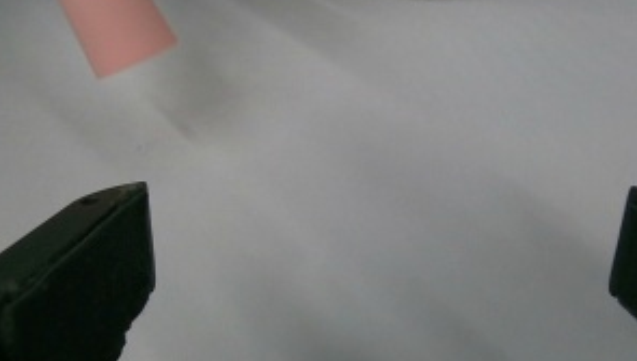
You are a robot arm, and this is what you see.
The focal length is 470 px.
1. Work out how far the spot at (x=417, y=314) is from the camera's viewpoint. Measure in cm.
About 13.5cm
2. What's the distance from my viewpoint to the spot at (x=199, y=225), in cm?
About 16.3cm
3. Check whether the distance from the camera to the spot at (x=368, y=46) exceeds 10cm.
Yes
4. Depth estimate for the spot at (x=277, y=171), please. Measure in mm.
About 171mm
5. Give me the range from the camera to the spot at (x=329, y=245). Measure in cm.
About 15.2cm
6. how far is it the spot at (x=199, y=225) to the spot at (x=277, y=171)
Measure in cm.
About 3.3cm
